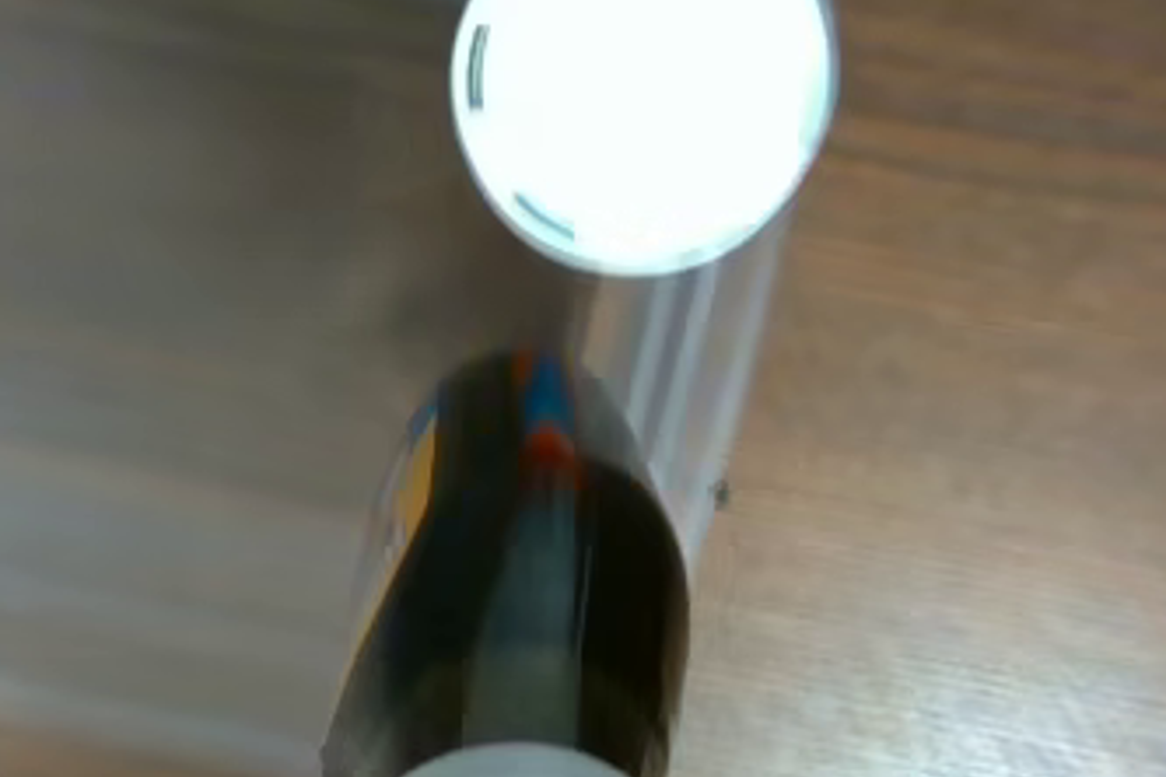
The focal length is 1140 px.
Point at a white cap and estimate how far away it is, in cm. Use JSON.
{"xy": [646, 43], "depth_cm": 10.4}
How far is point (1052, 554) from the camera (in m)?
0.26
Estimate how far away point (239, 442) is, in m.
0.26
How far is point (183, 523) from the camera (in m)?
0.27
